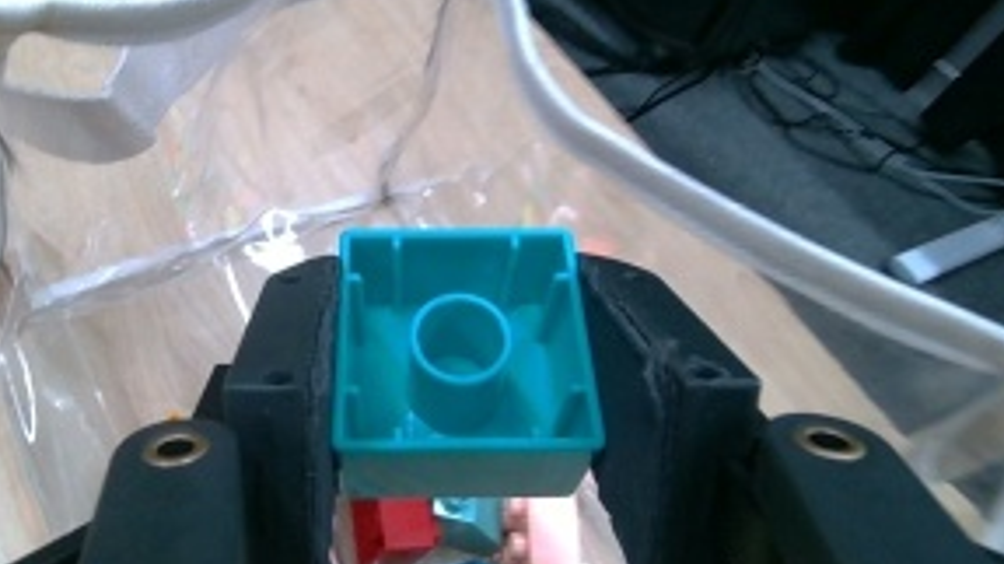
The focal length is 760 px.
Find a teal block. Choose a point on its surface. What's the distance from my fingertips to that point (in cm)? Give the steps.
Where the fingertips would meet: pixel (454, 307), depth ≈ 11.2 cm
Teal block: pixel (463, 341), depth ≈ 9.7 cm
Ahead = object depth - fingertip depth = 9.7 - 11.2 = -1.5 cm
Right of the fingertips ≈ 0.0 cm
Down from the fingertips ≈ 0.3 cm
Distance = √(ahead² + right² + down²) = √((-1.5)² + 0.0² + 0.3²) = 1.5 cm
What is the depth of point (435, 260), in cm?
9.8
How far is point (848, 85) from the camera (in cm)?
184.0
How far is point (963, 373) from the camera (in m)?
0.138
